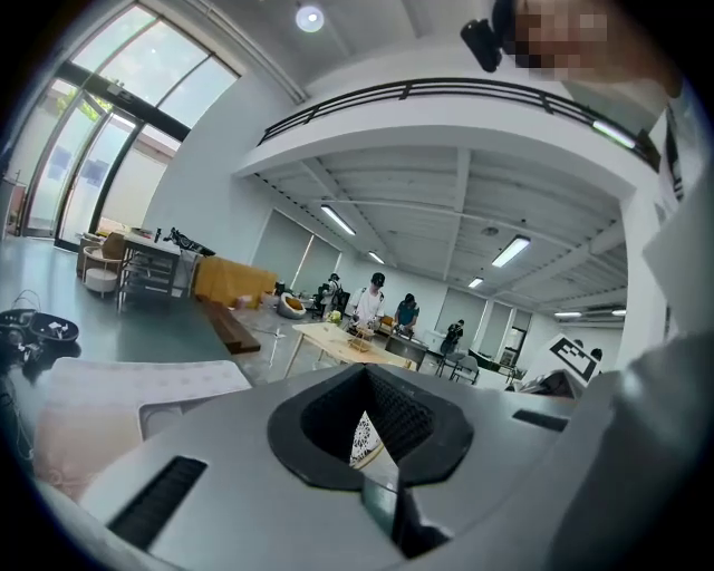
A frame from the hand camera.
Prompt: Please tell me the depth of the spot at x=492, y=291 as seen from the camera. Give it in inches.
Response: That's 174.8 in.

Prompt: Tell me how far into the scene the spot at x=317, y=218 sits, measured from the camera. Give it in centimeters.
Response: Depth: 449.1 cm.

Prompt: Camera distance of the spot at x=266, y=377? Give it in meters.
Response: 1.659 m.

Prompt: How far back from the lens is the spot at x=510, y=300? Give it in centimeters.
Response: It's roughly 436.3 cm from the lens.

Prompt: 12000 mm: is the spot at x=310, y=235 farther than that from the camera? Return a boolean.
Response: False

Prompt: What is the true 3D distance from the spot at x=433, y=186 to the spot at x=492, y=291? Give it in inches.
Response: Somewhere around 172.2 in.

